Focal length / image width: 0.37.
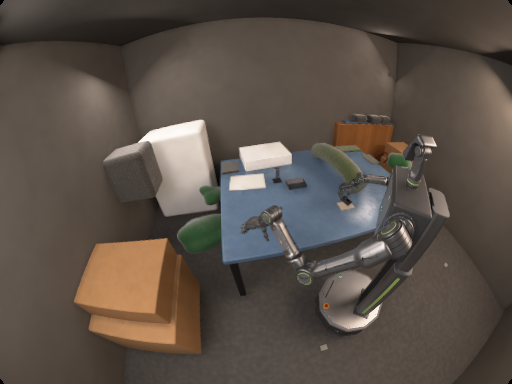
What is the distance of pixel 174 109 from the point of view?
7.566ft

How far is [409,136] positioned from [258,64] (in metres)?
2.762

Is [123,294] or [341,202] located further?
[341,202]

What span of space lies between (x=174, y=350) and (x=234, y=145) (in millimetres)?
2626

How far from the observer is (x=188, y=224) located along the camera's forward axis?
159.8cm

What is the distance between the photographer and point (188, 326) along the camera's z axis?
1.139 m

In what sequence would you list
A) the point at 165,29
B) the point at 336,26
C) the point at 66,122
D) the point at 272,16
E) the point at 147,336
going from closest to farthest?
the point at 147,336 → the point at 66,122 → the point at 165,29 → the point at 272,16 → the point at 336,26

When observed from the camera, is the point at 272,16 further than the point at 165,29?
Yes

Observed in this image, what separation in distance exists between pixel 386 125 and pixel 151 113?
3.908 meters

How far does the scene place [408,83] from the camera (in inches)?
83.42

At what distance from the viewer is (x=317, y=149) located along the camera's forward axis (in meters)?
2.088

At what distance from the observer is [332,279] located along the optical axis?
1448 millimetres

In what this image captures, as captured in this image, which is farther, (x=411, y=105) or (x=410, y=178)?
(x=411, y=105)

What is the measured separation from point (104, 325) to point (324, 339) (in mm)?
1775

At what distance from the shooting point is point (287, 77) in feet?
7.516

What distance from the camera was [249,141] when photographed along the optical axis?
2785mm

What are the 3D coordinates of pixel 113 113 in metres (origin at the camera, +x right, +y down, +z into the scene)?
(-1.670, -0.920, 1.666)

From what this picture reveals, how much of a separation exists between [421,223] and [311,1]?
6.760 ft

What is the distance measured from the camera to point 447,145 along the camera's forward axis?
1712 mm

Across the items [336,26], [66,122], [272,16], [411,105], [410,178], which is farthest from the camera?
[411,105]

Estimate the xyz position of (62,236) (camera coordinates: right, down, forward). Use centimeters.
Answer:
(-141.2, 32.5, 84.9)

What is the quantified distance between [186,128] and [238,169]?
32.12 inches

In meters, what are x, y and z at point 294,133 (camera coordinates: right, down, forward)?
(0.594, -0.903, 2.812)
